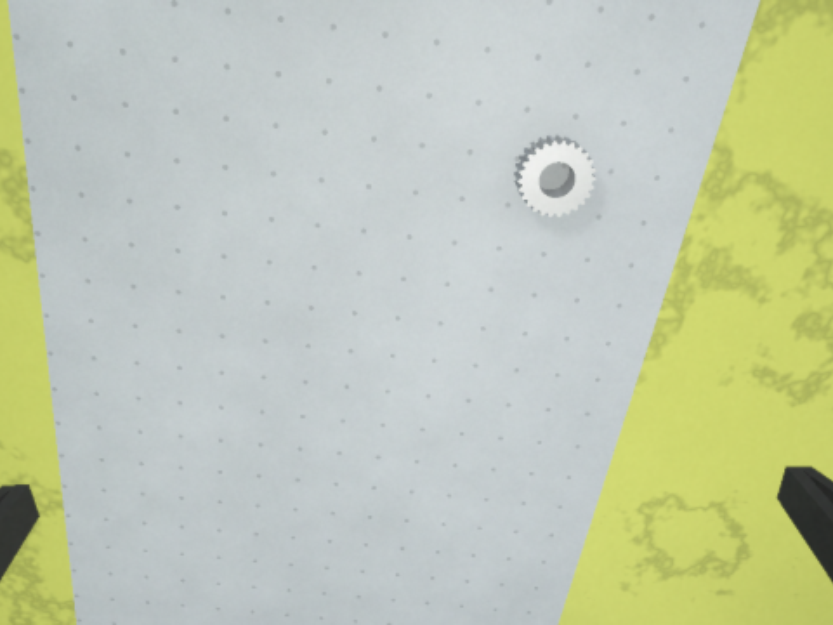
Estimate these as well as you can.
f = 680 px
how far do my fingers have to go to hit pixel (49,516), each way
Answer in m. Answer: 0.149 metres left, then 0.138 metres down, then 0.146 metres forward
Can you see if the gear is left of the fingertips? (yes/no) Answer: no
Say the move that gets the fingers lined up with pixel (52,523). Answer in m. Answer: 0.148 metres left, then 0.142 metres down
